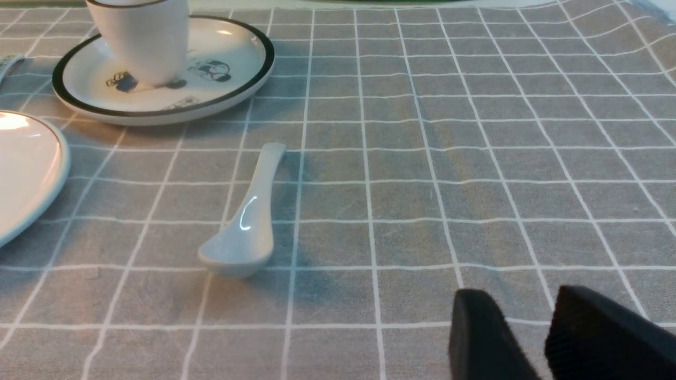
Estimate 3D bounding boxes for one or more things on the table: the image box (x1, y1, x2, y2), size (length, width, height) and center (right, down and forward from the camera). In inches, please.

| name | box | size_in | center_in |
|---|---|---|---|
| white ceramic spoon | [198, 143, 286, 278] | [4.9, 1.4, 0.9] | [-1.9, 0.4, 12.2] |

